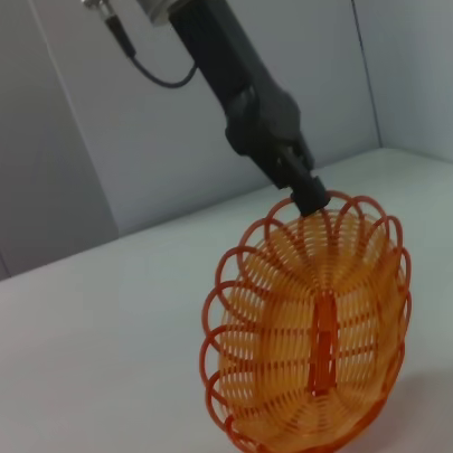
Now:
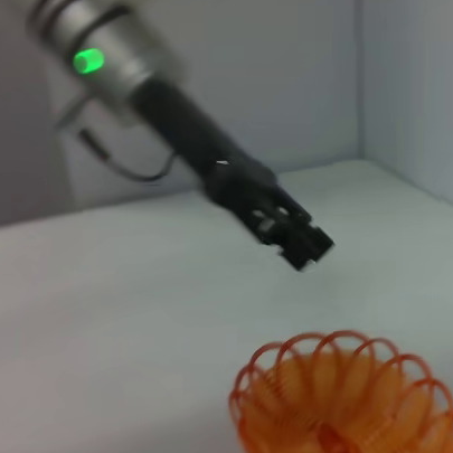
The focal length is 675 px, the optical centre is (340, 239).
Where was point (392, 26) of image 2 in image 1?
[390, 10]
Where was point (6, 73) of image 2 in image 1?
[32, 120]
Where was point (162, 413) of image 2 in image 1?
hidden
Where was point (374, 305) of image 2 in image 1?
[420, 268]
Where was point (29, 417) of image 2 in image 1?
[113, 414]
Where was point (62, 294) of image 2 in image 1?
[121, 308]
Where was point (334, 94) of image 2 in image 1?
[345, 88]
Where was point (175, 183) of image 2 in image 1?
[207, 198]
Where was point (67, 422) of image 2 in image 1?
[150, 412]
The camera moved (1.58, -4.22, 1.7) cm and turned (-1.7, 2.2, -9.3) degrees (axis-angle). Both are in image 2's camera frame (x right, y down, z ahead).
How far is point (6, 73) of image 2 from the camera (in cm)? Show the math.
In image 1: (32, 120)
Lens distortion: small
Corrected for the turn = (32, 120) rotated by (1.7, -2.2, 9.3) degrees = (24, 45)
Parallax in y = 45 - 73 = -28 px
Pixels from centre = 45 - 239 = -194 px
Depth = (focal length × move down - pixels from centre × move ahead) / parallax = (675 × (-4.22) - (-194) × 1.7) / (-28) = (-2848.5 - (-329.8)) / (-28) = -2518.7 / (-28) = 90.0 cm
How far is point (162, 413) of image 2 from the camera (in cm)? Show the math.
In image 1: hidden, so can't triangulate
Depth by eye ≈ 48.1 cm
